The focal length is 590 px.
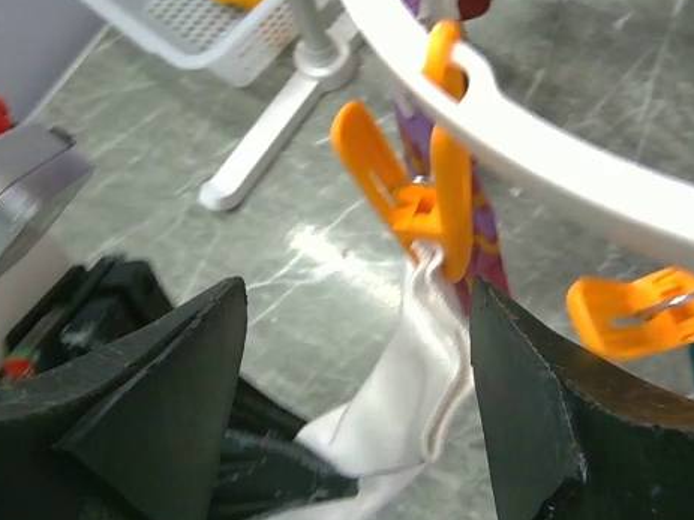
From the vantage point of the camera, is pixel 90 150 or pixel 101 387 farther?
pixel 90 150

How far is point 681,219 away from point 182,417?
88 mm

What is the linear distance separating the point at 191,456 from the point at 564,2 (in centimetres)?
58.3

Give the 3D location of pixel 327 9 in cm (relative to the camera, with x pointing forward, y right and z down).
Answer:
(59.7, -2.0, -26.0)

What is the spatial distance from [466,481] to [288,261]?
9.38 inches

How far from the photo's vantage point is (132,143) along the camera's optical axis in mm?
624

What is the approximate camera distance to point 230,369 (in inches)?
5.32

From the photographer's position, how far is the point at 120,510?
0.08 meters

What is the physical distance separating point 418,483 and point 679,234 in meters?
0.41

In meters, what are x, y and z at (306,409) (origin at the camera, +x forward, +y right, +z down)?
(0.502, -0.033, 0.124)

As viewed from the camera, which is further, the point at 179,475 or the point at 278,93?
the point at 278,93

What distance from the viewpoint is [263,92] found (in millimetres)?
604

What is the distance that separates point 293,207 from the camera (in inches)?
21.99

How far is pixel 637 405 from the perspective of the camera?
72mm

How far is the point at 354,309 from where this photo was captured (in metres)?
0.52

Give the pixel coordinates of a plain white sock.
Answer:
(409, 373)

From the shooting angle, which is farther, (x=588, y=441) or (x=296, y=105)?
(x=296, y=105)

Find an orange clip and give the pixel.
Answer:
(432, 186)

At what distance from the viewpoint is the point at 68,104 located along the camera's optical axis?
2.170 ft
